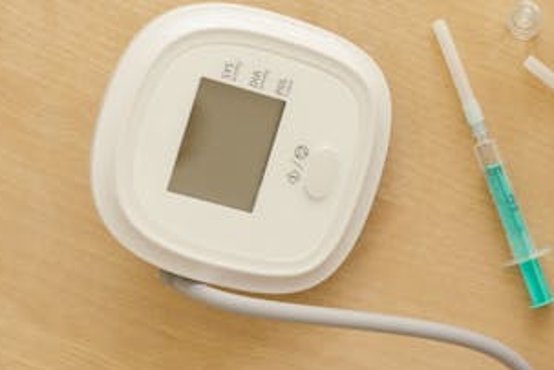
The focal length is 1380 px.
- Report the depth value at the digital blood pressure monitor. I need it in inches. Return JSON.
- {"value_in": 22.8}
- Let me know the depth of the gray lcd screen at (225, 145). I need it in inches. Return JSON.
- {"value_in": 22.8}
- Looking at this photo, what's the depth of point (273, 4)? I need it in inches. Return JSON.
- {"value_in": 23.5}
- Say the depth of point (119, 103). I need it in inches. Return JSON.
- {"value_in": 22.4}
